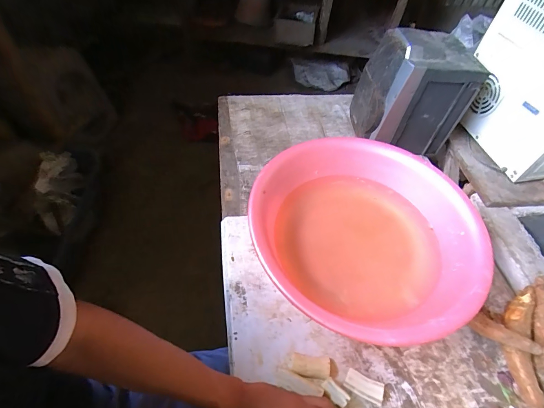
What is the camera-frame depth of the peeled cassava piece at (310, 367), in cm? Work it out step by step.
Edges: (289, 364), (331, 369)
Physical size parallel to the image plane ~ 6.7 cm
Size in pixels = sqrt((331 - 289)**2 + (369 - 364)**2) = 42 px
Focal length ~ 310 px
Distance from the camera = focal length * physical size / size in pixels = 310 * 6.7 / 42 = 49.5 cm
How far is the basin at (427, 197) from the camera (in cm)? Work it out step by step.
Edges: (251, 241), (490, 241)
Physical size parallel to the image plane ~ 46.0 cm
Size in pixels = 490 - 251 = 239 px
Distance from the camera = focal length * physical size / size in pixels = 310 * 46.0 / 239 = 59.7 cm
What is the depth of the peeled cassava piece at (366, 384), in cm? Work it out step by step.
Edges: (345, 377), (383, 396)
Physical size parallel to the image plane ~ 6.6 cm
Size in pixels = sqrt((383 - 345)**2 + (396 - 377)**2) = 42 px
Distance from the camera = focal length * physical size / size in pixels = 310 * 6.6 / 42 = 48.7 cm
